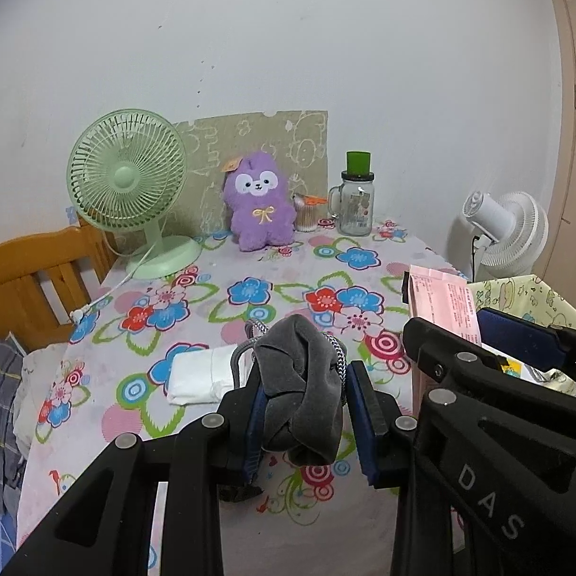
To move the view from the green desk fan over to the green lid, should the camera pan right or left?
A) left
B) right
B

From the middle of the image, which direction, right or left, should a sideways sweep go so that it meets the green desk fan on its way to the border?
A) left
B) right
A

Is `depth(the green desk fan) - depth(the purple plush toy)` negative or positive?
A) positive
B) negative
B

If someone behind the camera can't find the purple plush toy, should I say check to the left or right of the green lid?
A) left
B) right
A

